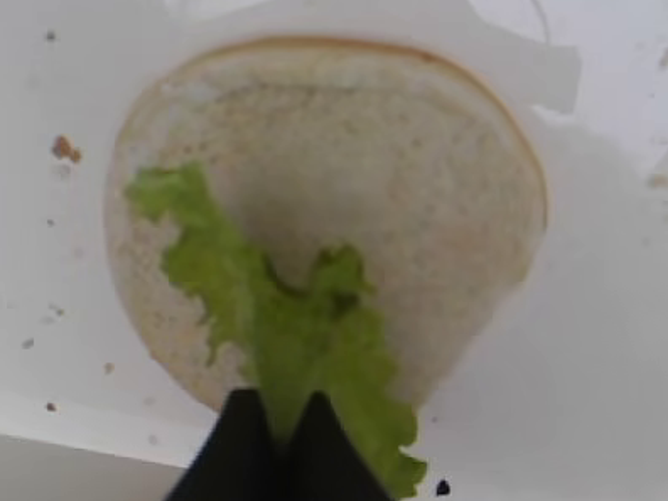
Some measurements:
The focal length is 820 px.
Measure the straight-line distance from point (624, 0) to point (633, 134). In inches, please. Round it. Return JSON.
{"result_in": 1}

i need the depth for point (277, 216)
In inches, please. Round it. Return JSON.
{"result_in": 6}

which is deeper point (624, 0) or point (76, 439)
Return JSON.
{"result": "point (76, 439)"}

